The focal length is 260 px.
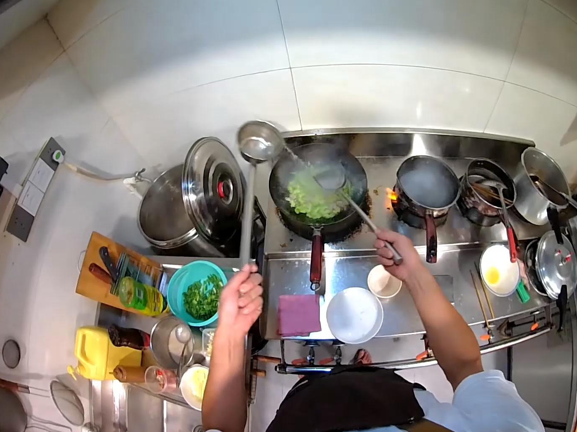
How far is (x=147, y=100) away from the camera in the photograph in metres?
0.894

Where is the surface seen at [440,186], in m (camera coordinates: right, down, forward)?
(0.546, -0.112, 0.812)

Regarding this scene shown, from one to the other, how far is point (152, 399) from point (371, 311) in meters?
1.082

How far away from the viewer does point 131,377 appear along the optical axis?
66.9cm

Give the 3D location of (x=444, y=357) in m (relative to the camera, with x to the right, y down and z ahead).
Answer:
(0.293, 0.264, 0.368)

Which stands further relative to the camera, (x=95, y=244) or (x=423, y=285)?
(x=95, y=244)

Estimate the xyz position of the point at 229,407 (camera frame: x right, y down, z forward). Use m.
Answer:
(-0.115, 0.357, 0.379)

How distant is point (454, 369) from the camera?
1.140 ft

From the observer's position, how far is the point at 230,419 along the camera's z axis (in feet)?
1.201

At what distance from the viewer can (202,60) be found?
0.764 m

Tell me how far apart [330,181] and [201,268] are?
0.526 m

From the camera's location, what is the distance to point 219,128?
0.993 metres

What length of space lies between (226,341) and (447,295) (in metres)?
0.733

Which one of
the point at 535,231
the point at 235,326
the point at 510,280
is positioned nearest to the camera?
the point at 235,326

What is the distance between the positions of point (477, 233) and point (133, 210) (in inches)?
58.72

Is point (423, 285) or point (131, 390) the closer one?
point (423, 285)

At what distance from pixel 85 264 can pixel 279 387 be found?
4.317 feet

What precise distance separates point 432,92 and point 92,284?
1281 mm

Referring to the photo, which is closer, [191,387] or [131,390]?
[191,387]

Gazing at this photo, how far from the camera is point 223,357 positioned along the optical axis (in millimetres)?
413

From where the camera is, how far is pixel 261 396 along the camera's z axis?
1.379 m

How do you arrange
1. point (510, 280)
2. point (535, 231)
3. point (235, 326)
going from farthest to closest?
point (535, 231) > point (510, 280) > point (235, 326)

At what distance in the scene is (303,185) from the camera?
94.0 centimetres
